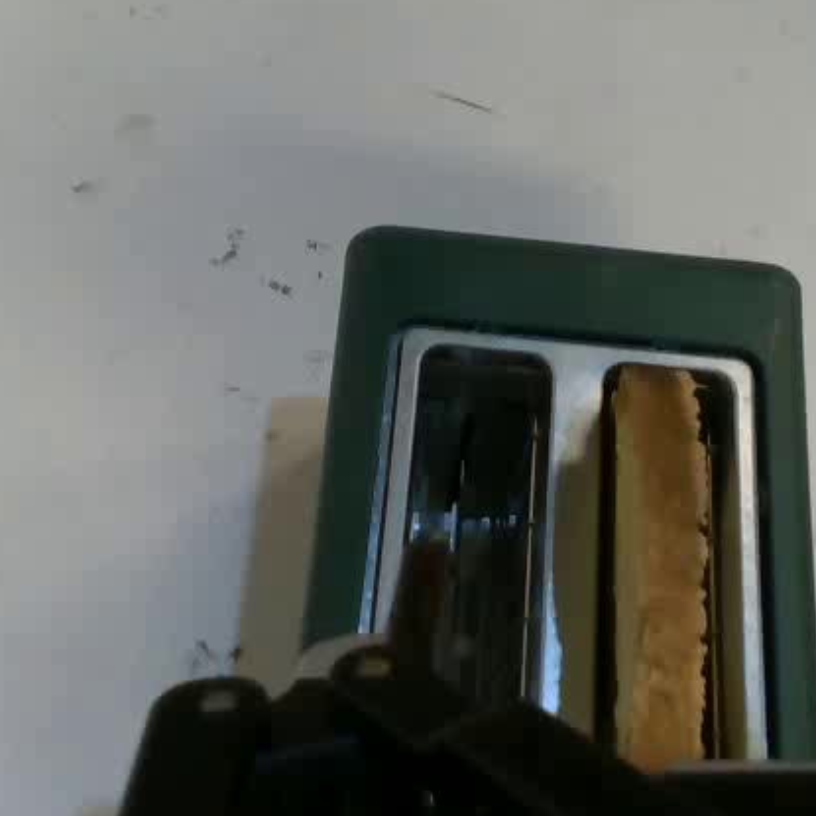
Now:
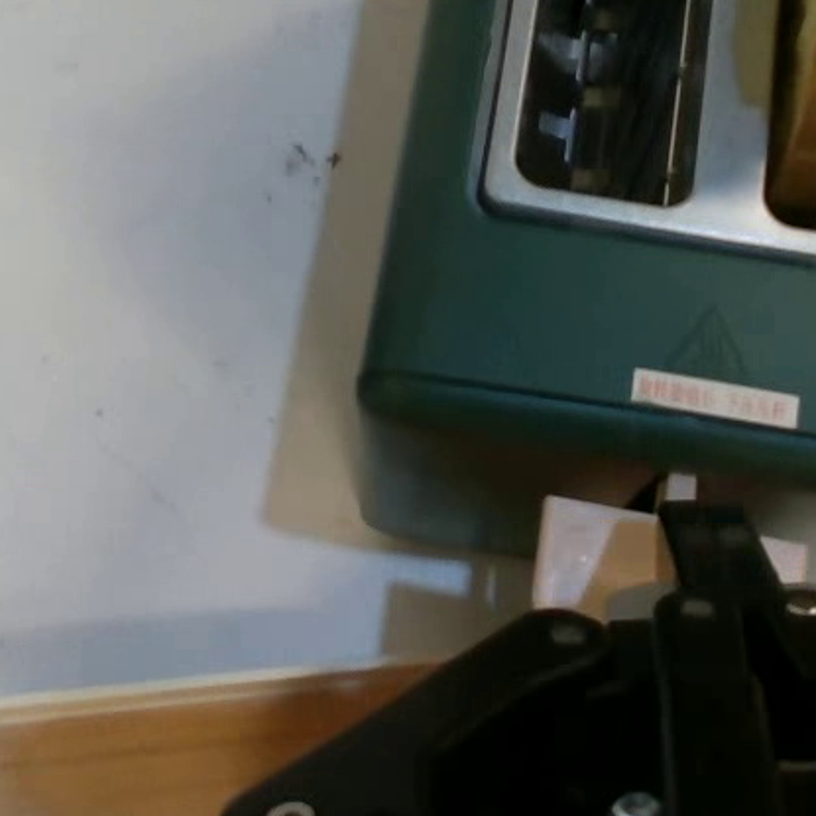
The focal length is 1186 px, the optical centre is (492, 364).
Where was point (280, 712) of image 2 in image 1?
out of view
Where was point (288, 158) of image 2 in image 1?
[192, 656]
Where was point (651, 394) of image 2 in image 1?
out of view
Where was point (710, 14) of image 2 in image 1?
[541, 692]
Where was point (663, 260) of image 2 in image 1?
out of view
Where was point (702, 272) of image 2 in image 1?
out of view
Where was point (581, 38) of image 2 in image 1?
[450, 583]
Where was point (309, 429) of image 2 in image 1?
out of view
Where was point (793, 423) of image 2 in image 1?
out of view
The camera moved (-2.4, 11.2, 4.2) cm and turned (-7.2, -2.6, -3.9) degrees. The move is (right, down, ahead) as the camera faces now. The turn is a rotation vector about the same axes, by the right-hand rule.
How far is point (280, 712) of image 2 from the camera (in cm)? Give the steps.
Match in image 1: out of view, so can't triangulate
Depth ≈ 33.8 cm
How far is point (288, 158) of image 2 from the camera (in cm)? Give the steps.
Match in image 1: (192, 656)
Lens distortion: small
Without the rotation = (192, 656) rotated by (7.2, 2.6, 3.9) degrees = (241, 481)
Disparity in y = 481 - 158 = 323 px
Pixels from centre = 481 - 364 = 117 px
Depth = (focal length * move down - pixels from centre * move ahead) / disparity = (1186 * 11.2 - 117 * 4.2) / 323 = (13283.2 - 491.4) / 323 = 12791.8 / 323 = 39.6 cm
